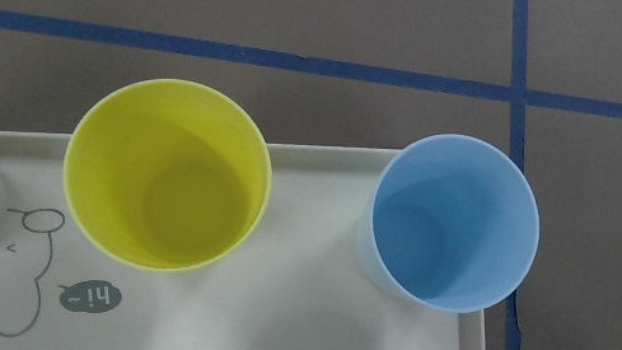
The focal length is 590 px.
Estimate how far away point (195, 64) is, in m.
0.322
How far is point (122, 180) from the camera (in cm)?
27.1
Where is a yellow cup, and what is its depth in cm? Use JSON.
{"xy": [167, 161], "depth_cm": 29.6}
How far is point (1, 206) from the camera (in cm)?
28.1
